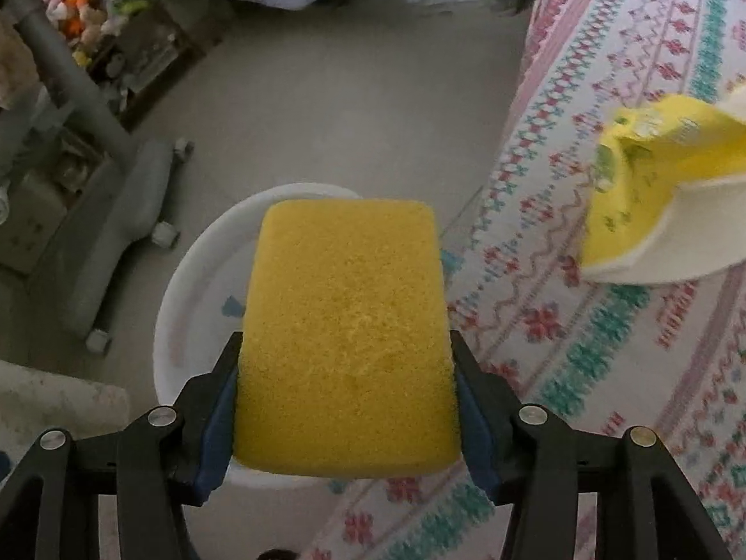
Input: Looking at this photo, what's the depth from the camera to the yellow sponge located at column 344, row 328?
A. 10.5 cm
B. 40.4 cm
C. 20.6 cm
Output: A. 10.5 cm
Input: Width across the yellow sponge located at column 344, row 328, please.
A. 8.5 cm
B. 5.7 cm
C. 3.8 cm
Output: B. 5.7 cm
